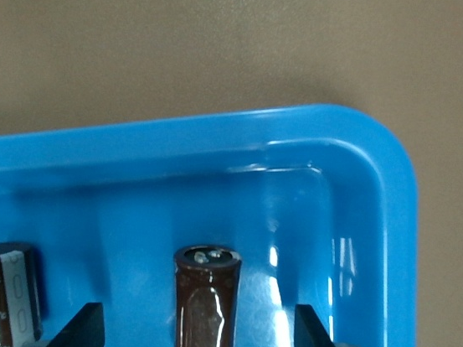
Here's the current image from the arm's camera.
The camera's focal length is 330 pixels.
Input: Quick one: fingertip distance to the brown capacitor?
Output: 3.3 cm
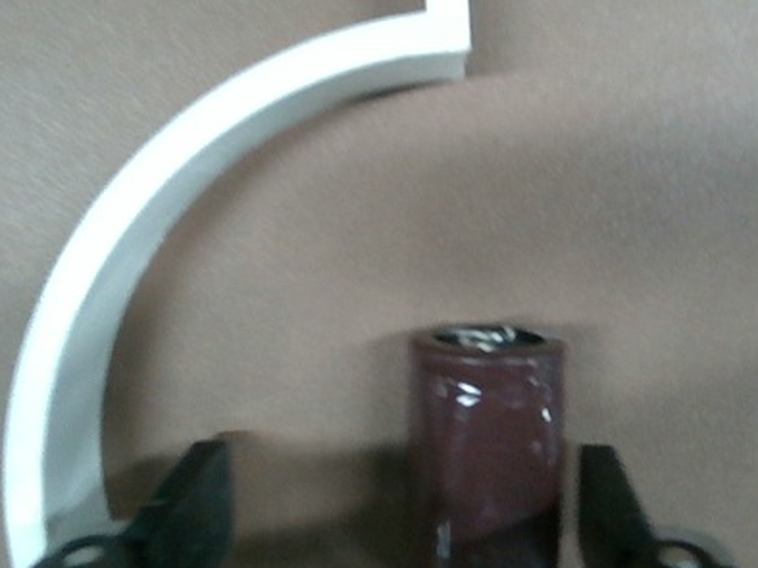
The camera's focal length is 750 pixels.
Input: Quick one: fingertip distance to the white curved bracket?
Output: 7.9 cm
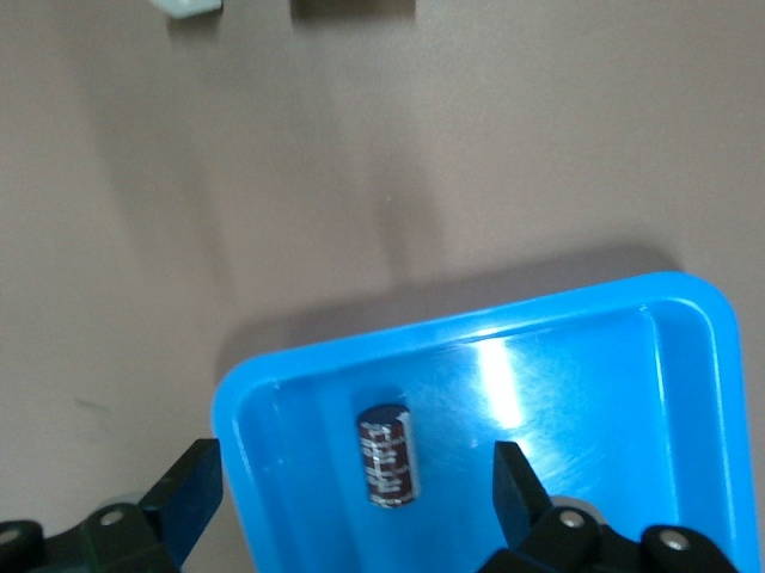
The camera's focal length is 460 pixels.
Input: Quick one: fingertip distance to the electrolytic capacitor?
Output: 7.6 cm
